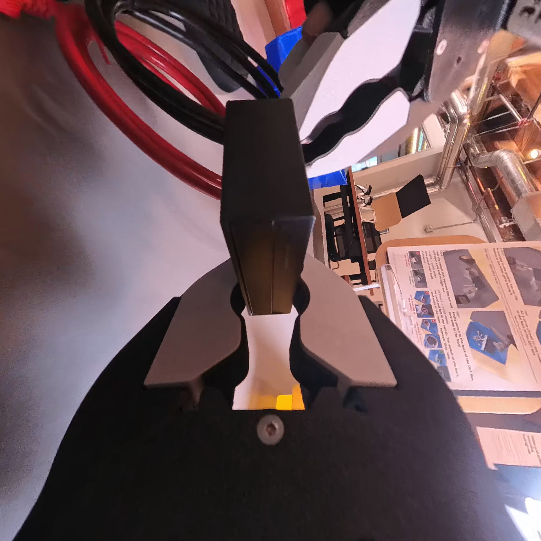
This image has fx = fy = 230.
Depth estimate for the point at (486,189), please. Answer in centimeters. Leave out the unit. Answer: 385
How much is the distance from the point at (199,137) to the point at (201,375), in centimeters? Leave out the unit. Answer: 21
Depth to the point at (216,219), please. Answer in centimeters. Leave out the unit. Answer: 21
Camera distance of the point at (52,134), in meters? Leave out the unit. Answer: 0.10
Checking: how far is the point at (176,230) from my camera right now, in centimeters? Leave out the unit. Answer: 16
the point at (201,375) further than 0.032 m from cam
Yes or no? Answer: yes
